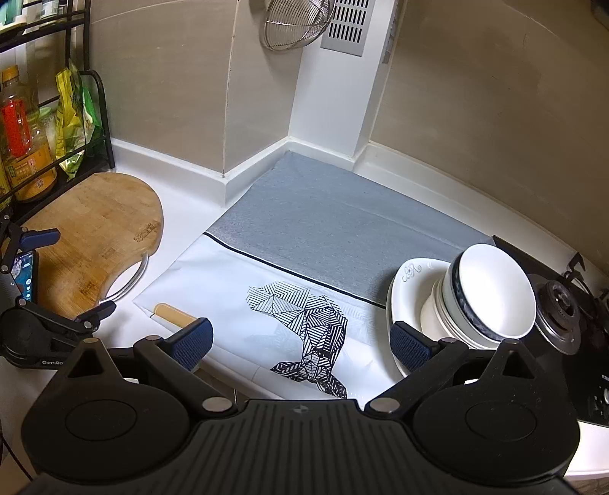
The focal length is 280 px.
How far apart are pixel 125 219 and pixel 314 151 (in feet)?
1.27

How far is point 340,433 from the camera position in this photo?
0.157 ft

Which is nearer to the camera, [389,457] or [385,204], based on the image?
[389,457]

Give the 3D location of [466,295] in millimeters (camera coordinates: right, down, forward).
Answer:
(161, 41, 245)

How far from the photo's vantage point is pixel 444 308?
0.28 metres

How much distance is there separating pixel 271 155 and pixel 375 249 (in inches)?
10.34

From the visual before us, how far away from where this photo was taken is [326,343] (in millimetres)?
302

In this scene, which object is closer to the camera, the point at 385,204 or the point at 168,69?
the point at 168,69

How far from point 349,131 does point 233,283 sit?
376mm

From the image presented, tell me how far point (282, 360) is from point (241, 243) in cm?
18.1

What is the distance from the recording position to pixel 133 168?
18.81 inches

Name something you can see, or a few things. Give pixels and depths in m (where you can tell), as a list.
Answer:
- white countertop (182, 213): 0.421 m
- stacked white shallow plates (409, 283): 0.348 m
- round metal burner (563, 316)
- metal loop handle (135, 280): 0.307 m

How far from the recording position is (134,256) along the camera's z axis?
32.3 cm

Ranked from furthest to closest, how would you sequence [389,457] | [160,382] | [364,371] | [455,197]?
1. [455,197]
2. [364,371]
3. [160,382]
4. [389,457]

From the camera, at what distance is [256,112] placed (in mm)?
423

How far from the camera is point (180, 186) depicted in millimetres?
451

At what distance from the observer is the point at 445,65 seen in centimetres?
46.8

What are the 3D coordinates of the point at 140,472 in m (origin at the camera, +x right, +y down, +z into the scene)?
(-0.028, 0.037, 0.032)
